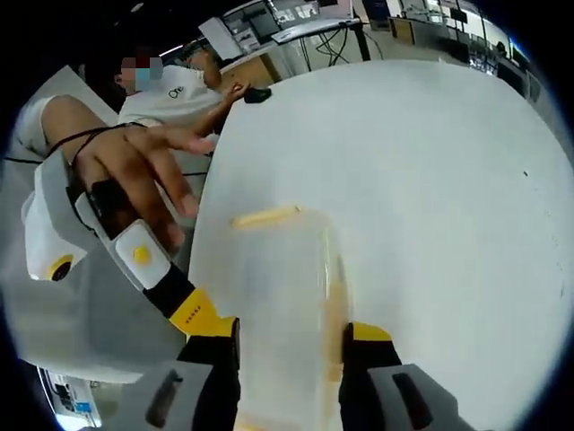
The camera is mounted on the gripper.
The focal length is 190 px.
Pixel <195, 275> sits 9.9 in from the camera.
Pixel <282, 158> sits 11.0 in from the camera.
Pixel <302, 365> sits 6.0 in from the camera.
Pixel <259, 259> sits 8.7 in from the camera.
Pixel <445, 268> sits 5.4 in from the camera.
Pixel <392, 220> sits 7.1 in from the camera.
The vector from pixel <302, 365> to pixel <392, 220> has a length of 6.9 in.
